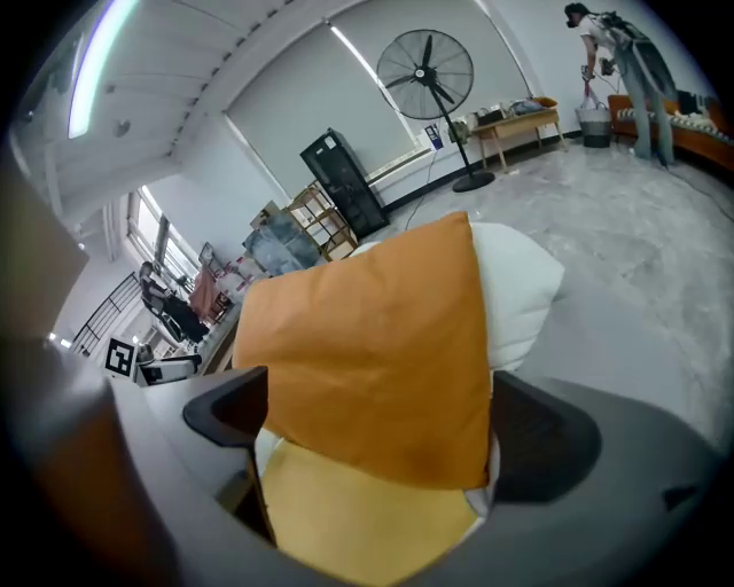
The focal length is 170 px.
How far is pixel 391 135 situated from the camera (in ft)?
5.211

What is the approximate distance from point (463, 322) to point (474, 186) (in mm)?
1597

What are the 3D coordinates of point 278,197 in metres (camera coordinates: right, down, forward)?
(-1.245, -1.212, 1.956)

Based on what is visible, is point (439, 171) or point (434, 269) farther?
point (439, 171)

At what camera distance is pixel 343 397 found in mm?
181

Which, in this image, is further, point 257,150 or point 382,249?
point 257,150

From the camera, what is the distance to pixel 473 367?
0.147 metres

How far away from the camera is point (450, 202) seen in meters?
1.289

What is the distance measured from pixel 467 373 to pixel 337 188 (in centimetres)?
174.8

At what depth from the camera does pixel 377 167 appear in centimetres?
184.7

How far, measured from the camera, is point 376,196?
189.1 centimetres

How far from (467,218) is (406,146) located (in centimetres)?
215.1

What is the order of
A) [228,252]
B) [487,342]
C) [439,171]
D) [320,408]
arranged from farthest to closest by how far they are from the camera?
[228,252] → [439,171] → [320,408] → [487,342]

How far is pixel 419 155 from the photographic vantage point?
67.37 inches

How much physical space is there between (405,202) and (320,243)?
127.2cm

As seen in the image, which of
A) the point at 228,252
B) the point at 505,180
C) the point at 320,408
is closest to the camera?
the point at 320,408

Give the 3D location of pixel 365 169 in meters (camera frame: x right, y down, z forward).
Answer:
(-0.090, -1.475, 1.862)

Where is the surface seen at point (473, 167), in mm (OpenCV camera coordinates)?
(1117, -1356, 1528)

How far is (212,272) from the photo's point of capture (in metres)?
2.240

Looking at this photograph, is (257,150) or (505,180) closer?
(505,180)

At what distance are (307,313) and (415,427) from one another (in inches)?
7.71

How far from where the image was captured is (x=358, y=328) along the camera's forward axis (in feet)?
0.634

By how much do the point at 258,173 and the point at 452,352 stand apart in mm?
2710
